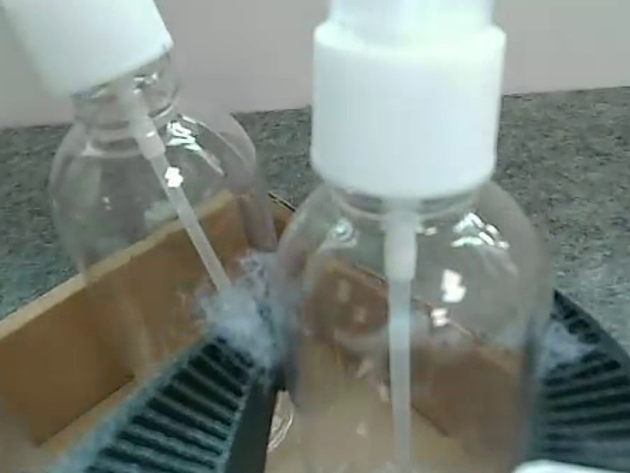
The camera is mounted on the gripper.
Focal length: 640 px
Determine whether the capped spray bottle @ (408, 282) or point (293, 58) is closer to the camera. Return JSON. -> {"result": "capped spray bottle @ (408, 282)"}
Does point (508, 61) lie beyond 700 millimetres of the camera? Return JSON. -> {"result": false}
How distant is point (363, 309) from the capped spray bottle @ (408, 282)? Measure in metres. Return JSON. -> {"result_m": 0.009}
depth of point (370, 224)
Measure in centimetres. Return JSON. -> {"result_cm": 9.3}
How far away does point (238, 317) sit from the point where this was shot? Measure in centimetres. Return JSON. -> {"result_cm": 11.0}
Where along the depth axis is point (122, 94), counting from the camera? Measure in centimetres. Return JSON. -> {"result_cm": 10.4}
